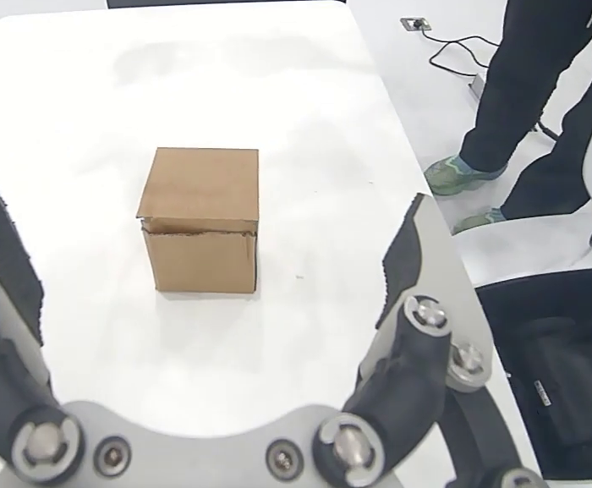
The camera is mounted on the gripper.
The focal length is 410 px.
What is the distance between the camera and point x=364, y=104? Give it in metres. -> 0.481 metres
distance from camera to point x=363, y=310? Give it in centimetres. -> 33.3 centimetres
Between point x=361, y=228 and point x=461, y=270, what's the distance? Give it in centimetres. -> 26.9 centimetres
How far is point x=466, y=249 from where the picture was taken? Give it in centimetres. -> 84.0 centimetres
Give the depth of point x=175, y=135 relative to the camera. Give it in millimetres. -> 425 millimetres
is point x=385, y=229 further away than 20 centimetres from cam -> Yes
